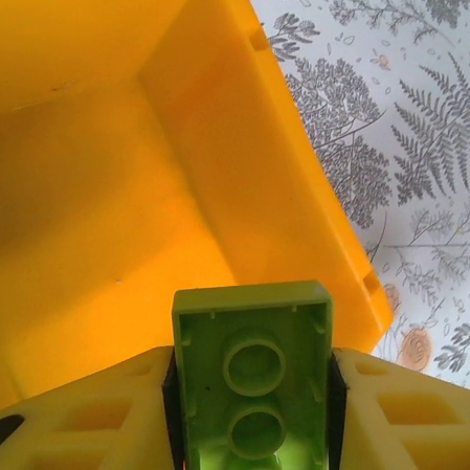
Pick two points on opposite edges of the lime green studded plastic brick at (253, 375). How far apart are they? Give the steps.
True size ~ 2.9 cm
Edges: (179, 375), (326, 375)
Size in the image = 326 - 179 = 147 px
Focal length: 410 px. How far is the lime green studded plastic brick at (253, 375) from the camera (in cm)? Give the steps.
Distance = focal length * true size / size in the image = 410 * 2.9 / 147 = 8.1 cm
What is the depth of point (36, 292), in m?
0.154
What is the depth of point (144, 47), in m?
0.154
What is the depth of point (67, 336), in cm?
15.7
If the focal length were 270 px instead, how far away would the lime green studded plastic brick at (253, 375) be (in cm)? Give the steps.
Distance = focal length * true size / size in the image = 270 * 2.9 / 147 = 5.3 cm
